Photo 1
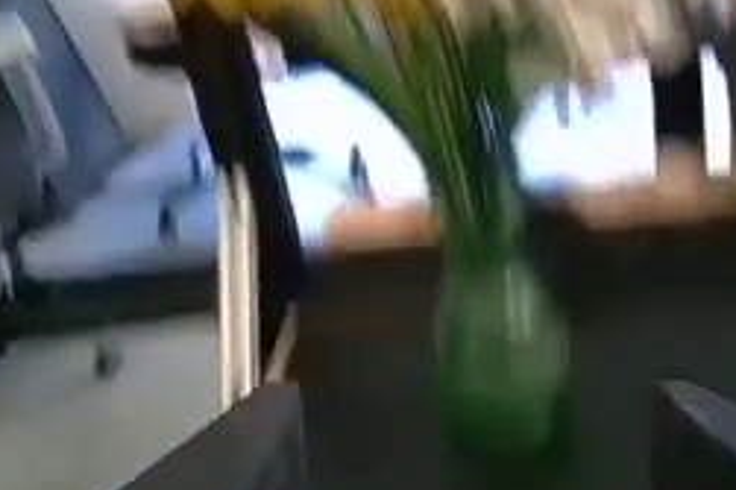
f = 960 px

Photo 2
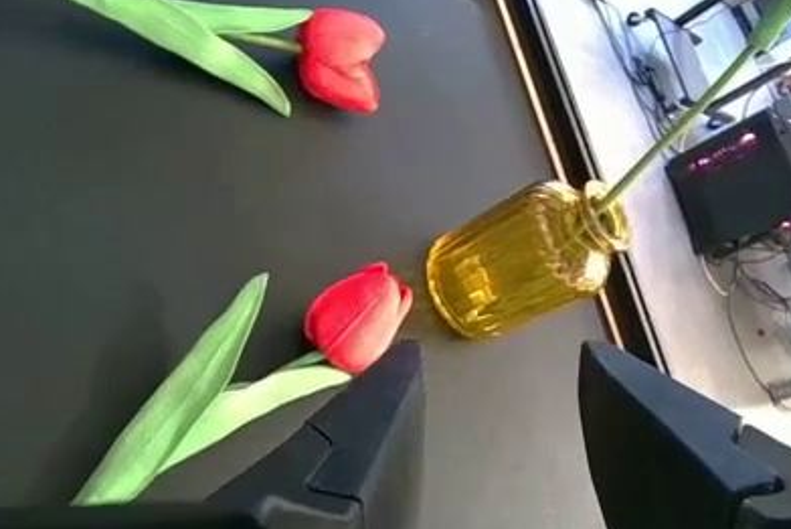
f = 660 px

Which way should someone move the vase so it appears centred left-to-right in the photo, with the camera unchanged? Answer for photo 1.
left
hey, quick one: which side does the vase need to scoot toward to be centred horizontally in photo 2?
left
